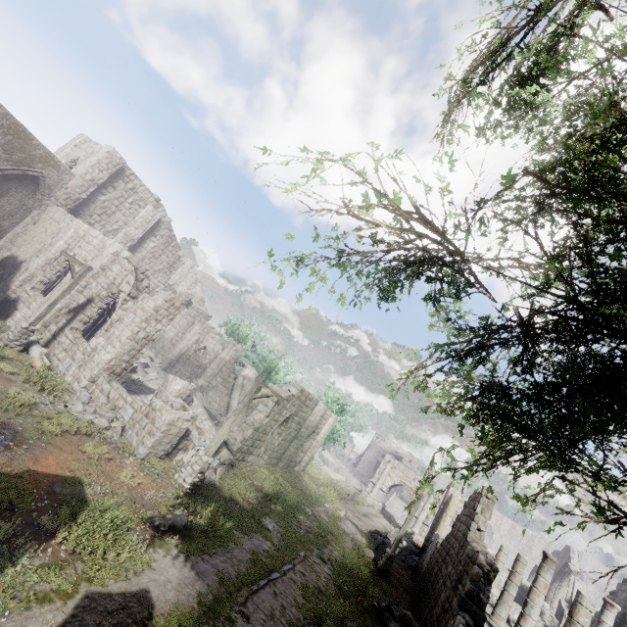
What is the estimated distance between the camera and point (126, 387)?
1780cm

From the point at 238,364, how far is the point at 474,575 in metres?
33.9

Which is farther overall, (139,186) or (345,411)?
(345,411)

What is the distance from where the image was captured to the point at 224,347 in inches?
1177

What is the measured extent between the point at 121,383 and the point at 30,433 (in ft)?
21.6

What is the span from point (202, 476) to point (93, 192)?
76.7ft

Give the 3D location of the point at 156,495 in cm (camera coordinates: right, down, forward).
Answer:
(-498, 576, 994)

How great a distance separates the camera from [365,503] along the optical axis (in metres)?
34.7

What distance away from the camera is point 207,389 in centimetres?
2853

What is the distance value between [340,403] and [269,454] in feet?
53.0

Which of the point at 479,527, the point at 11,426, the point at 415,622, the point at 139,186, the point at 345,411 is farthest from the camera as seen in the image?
the point at 345,411

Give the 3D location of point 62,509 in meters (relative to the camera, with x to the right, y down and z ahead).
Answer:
(-5.56, 4.34, 6.93)

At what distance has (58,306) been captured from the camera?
53.8 feet

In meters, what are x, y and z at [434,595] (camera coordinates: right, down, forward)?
(5.49, 12.77, 14.22)

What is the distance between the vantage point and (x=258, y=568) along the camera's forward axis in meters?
9.73

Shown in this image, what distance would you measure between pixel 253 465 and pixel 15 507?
15.1 m

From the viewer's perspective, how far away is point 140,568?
687cm

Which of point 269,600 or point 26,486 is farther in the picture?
point 269,600

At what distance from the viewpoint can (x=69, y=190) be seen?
74.2ft

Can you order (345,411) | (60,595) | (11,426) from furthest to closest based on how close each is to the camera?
(345,411) → (11,426) → (60,595)

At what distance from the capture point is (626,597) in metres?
18.8

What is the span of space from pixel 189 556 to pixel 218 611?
151 cm
